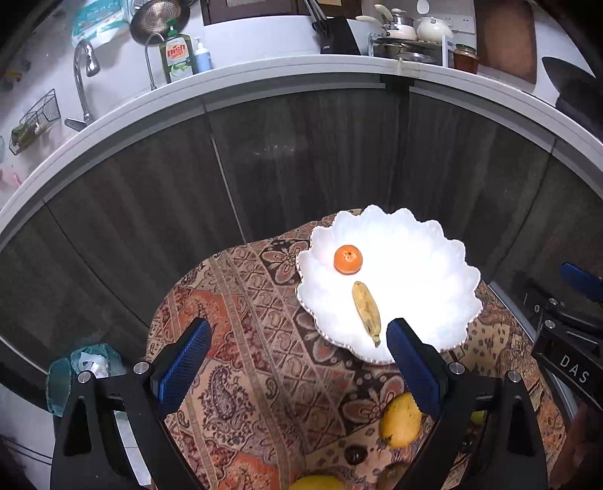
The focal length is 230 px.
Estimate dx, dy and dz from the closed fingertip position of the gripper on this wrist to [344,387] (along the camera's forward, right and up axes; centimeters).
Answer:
(13.3, 5.9, -13.7)

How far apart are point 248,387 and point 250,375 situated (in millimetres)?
17

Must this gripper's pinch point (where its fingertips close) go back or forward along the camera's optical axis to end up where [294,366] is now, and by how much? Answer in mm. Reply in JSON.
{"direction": "forward", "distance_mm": 159}

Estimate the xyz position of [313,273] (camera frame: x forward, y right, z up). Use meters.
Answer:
(0.349, 0.022, -0.027)

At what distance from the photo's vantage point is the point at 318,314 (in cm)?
29.4

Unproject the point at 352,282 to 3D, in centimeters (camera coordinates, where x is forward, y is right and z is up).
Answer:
(36.8, 8.7, -4.4)

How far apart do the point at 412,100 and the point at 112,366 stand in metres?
1.13

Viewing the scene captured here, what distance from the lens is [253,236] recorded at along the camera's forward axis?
549mm

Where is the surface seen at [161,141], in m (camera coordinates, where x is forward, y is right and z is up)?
(0.320, -0.242, 0.200)

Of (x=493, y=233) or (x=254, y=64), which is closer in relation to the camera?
(x=254, y=64)

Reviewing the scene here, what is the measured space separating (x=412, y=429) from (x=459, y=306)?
0.19 m

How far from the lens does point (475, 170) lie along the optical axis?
33.5 cm

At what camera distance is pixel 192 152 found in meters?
0.36

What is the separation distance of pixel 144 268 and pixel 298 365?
426 mm

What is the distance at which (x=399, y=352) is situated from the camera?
94mm

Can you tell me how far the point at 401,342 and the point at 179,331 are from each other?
0.35m

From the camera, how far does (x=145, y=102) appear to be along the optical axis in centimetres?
24.8

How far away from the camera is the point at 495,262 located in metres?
0.36

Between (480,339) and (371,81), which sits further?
(371,81)

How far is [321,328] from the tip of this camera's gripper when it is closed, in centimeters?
14.5

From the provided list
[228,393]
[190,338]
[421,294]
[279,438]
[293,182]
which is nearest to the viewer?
[190,338]

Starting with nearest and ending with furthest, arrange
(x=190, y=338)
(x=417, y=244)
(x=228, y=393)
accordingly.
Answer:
(x=190, y=338) → (x=228, y=393) → (x=417, y=244)

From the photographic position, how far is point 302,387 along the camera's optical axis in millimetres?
268

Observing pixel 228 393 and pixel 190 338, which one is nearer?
pixel 190 338

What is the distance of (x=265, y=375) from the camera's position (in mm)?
284

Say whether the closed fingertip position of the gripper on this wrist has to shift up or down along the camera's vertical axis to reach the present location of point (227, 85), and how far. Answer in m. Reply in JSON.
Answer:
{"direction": "up", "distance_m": 0.311}

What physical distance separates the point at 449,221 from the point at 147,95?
0.65 m
